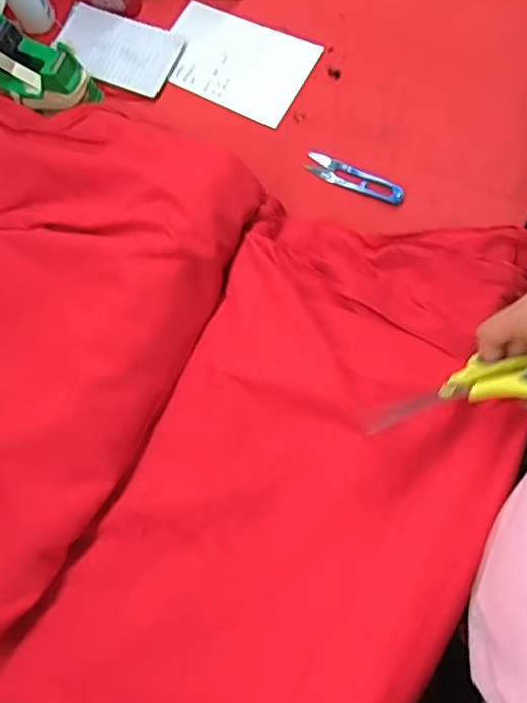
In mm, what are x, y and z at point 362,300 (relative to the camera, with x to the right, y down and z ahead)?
(92, -47, 536)

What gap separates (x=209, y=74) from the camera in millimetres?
639

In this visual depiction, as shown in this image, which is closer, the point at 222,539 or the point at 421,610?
the point at 421,610

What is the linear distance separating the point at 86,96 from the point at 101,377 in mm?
325

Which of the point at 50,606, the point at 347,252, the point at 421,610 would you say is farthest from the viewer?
the point at 347,252

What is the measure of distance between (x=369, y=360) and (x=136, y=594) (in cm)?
26.9

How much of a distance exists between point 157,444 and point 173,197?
0.692ft

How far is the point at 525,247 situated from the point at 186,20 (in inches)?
17.46

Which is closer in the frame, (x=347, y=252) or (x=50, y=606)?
(x=50, y=606)

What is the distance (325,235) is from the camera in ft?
1.80

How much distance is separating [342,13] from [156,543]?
1.919 ft

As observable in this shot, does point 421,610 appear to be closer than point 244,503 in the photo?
Yes

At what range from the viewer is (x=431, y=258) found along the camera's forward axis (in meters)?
0.54

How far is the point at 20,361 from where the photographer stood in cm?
49.5

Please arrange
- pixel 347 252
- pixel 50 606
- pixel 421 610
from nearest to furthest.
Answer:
pixel 421 610
pixel 50 606
pixel 347 252

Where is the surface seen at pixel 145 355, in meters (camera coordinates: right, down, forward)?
(-0.098, 0.003, 0.489)

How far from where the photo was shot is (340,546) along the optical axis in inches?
17.84

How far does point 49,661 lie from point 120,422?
0.19 metres

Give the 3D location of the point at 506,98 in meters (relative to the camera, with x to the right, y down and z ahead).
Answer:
(0.260, -0.270, 0.618)

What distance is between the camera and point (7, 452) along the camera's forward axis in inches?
18.59

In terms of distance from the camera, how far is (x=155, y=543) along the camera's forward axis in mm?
484

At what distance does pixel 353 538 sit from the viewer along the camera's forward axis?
45.4cm

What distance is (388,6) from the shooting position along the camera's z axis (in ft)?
2.12
